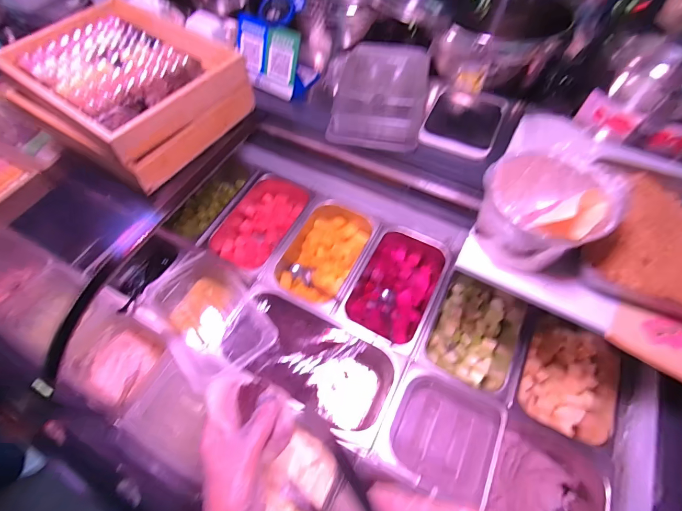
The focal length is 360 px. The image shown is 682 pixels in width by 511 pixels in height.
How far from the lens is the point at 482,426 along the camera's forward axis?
59.4 centimetres

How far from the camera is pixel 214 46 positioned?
28.74 inches

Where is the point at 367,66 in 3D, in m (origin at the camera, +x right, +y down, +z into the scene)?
(0.050, -0.394, 0.741)

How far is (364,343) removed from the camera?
655 millimetres

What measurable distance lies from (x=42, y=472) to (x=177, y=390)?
3.367 feet

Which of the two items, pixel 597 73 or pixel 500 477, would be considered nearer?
pixel 500 477

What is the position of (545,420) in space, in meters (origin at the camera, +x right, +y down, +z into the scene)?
(0.354, 0.291, 0.662)

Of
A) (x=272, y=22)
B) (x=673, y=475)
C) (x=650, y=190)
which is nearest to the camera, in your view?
(x=673, y=475)

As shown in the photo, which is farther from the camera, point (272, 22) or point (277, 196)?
point (277, 196)

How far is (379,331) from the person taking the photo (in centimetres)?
74.6

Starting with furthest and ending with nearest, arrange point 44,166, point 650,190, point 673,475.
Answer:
point 44,166 → point 650,190 → point 673,475

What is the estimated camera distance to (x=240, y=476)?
1.218 feet

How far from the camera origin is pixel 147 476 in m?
0.504

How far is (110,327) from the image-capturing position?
26.07 inches

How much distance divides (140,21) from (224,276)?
1.935ft

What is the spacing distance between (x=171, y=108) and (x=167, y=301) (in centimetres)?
36.8

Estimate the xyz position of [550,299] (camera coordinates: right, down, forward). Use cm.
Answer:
(30.4, 6.4, 55.2)

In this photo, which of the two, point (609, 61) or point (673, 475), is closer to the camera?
point (673, 475)

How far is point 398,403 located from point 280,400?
0.784ft

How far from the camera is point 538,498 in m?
0.607

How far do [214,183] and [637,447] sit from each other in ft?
3.225

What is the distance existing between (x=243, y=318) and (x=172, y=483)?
0.884 ft

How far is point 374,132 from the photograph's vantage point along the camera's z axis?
2.263 ft
